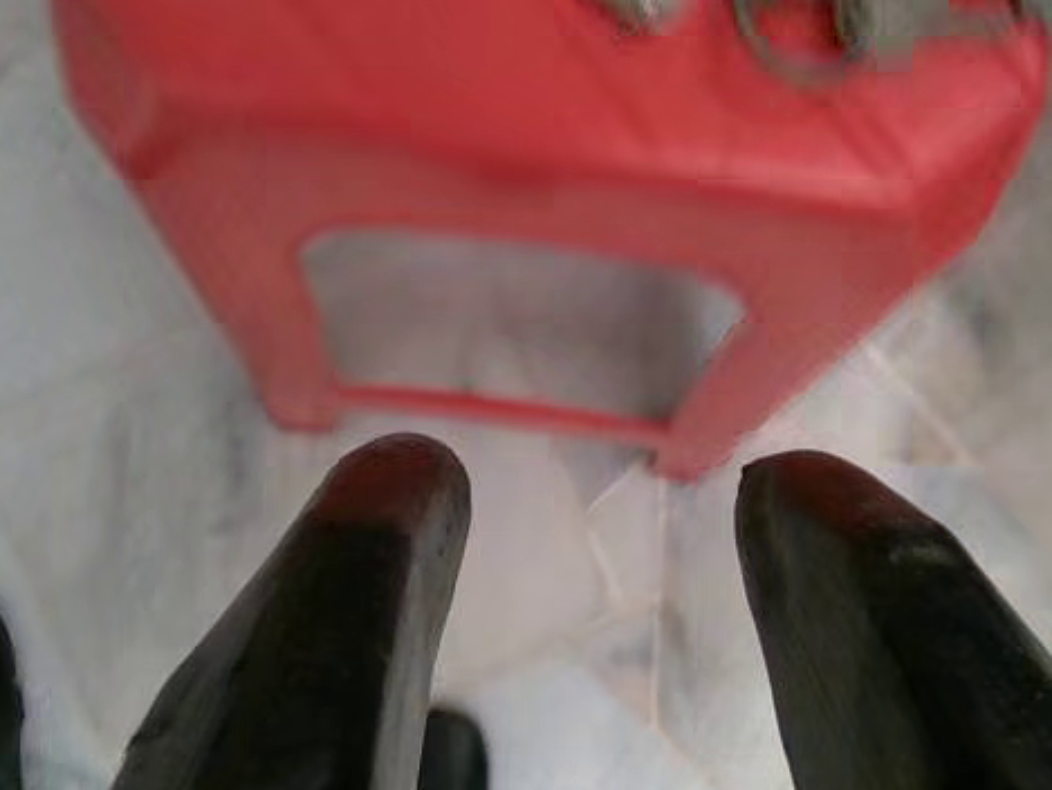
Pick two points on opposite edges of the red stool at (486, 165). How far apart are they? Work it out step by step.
Real size ≈ 24.9 cm
Opposite edges: (81, 113), (977, 228)
Apparent size = √((977 - 81)² + (228 - 113)²) = 903 px
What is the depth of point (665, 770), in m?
0.639
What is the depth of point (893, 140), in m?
0.233
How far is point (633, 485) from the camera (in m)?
0.662
